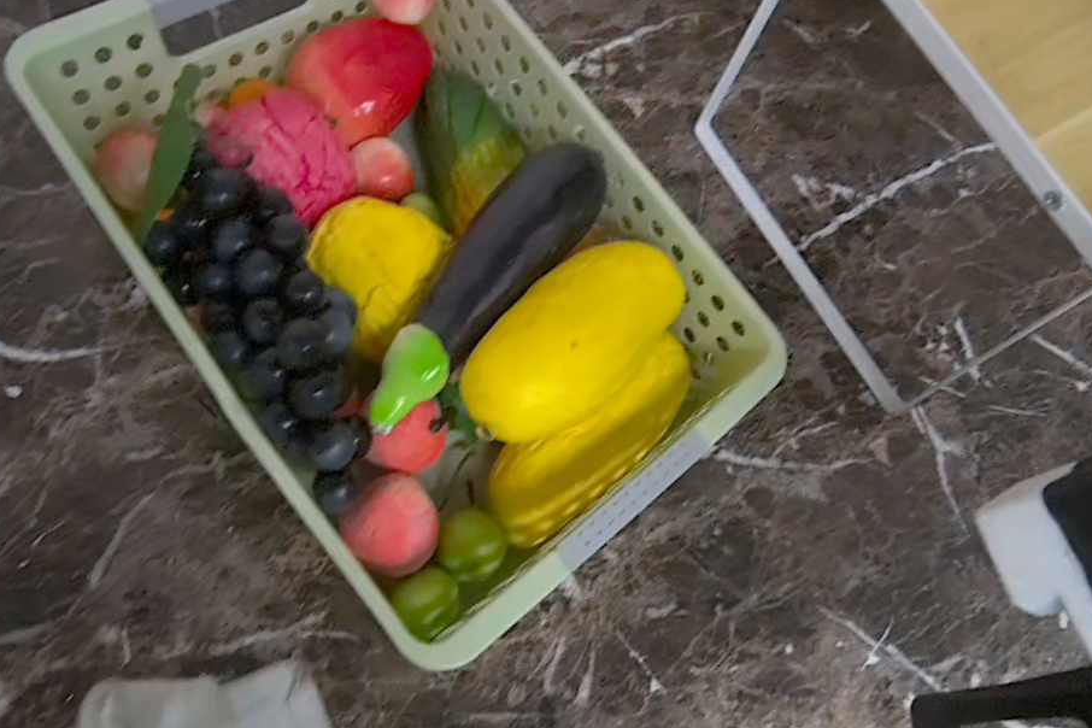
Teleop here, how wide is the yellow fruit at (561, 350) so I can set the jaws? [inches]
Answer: 2.1 inches or so.
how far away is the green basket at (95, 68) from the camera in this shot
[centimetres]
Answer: It's roughly 35.5 centimetres from the lens.
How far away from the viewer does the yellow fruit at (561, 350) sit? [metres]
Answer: That's 0.320 metres.
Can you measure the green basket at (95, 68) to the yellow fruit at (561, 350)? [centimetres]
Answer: It comes to 23.7 centimetres.
